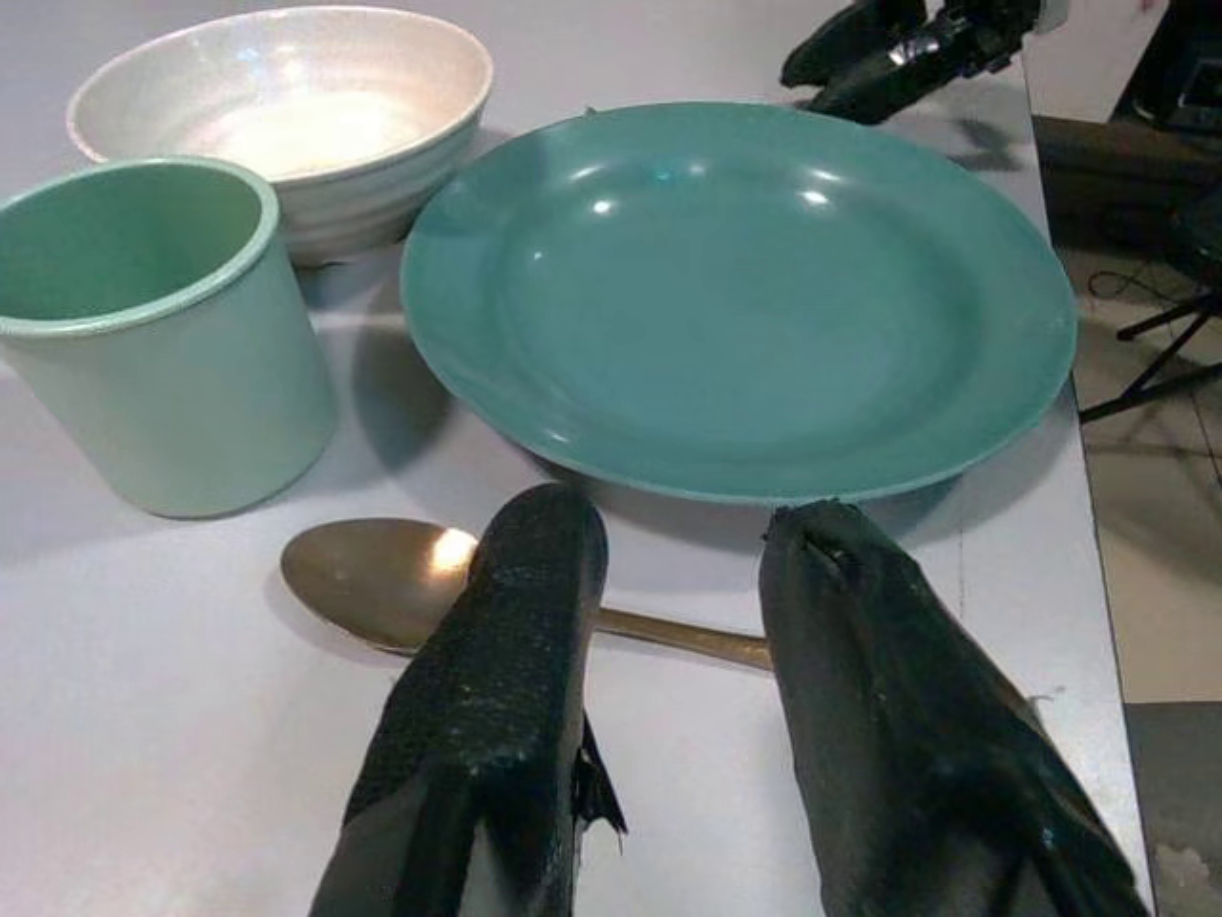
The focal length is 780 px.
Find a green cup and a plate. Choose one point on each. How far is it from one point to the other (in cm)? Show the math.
Green cup: pixel (155, 323), depth ≈ 19.0 cm
Plate: pixel (707, 300), depth ≈ 30.3 cm
Gap across the image ≈ 15.2 cm
Depth gap = 30.3 − 19.0 = 11.3 cm
Distance = √(gap across the image² + depth gap²) = √(15.2² + 11.3²) = 18.9 cm
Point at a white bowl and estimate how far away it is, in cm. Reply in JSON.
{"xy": [350, 106], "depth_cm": 36.0}
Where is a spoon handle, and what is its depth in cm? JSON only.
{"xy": [736, 648], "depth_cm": 21.3}
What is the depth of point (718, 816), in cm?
18.7
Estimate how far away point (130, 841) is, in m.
0.185
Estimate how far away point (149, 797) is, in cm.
19.2
